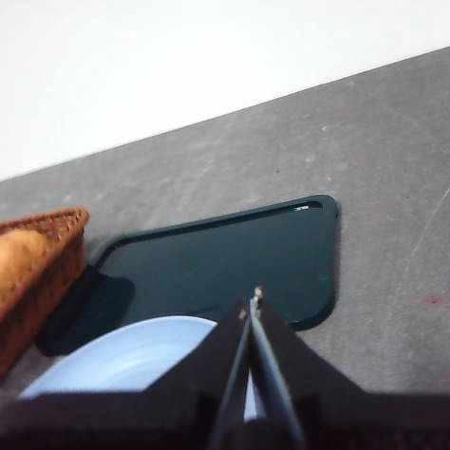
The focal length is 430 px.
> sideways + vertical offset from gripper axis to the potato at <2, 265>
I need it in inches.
left 9.3, then down 4.4
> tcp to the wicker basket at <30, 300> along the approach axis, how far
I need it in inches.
8.2
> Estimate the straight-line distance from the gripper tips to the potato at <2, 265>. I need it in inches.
14.3
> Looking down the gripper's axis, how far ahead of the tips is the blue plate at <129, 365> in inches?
5.8
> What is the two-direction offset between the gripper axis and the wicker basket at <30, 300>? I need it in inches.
left 7.5, then down 4.8
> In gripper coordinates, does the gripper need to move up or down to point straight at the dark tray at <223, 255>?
down
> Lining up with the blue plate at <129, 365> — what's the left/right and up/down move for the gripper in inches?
left 3.6, then down 5.6
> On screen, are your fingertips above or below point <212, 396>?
above
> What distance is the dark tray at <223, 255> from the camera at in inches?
15.7
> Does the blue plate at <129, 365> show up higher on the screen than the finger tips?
no
